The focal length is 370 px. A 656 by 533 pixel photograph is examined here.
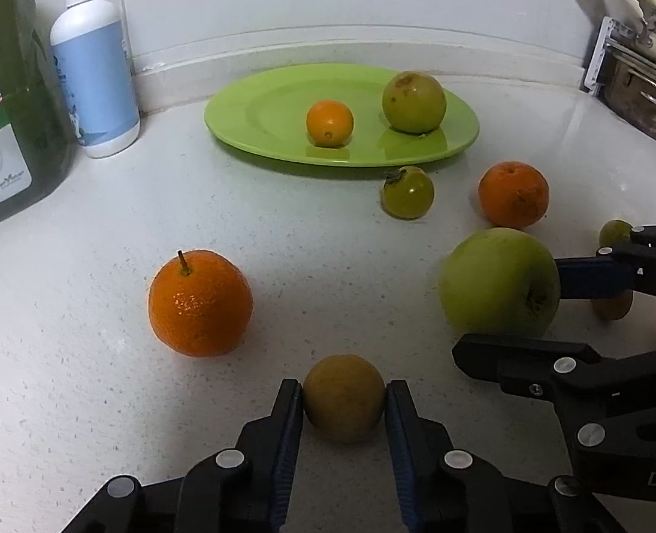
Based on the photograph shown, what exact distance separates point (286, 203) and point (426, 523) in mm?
180

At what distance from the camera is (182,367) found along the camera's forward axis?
135 mm

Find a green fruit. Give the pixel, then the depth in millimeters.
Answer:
[414, 94], 236 millimeters

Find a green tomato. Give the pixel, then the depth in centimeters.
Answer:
(408,192), 18.7 centimeters

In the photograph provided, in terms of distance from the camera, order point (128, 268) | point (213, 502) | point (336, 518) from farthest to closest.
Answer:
1. point (128, 268)
2. point (336, 518)
3. point (213, 502)

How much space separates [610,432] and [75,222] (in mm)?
281

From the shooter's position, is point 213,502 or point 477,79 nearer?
point 213,502

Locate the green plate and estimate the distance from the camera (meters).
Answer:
(252, 121), 0.267 meters

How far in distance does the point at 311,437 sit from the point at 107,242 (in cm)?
16.0

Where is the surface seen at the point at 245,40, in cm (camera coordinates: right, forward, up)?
(-8.6, 32.3, 23.6)

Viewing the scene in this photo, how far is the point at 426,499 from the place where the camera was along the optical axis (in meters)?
0.062

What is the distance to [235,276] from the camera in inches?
5.26

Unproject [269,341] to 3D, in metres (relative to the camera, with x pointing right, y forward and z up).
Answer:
(-0.024, 0.145, -0.030)

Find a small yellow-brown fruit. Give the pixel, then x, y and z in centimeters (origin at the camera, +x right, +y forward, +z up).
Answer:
(343, 388), at (0.5, 10.5, -3.6)

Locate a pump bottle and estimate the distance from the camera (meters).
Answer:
[96,70], 0.207 meters

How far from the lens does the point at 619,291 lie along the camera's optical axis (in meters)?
0.116

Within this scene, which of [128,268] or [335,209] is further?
[335,209]

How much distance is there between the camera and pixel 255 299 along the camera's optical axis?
0.526 ft

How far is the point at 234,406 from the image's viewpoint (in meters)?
0.125

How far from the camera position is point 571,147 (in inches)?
12.08

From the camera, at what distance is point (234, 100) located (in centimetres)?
28.6

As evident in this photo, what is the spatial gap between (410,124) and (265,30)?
20.5 cm
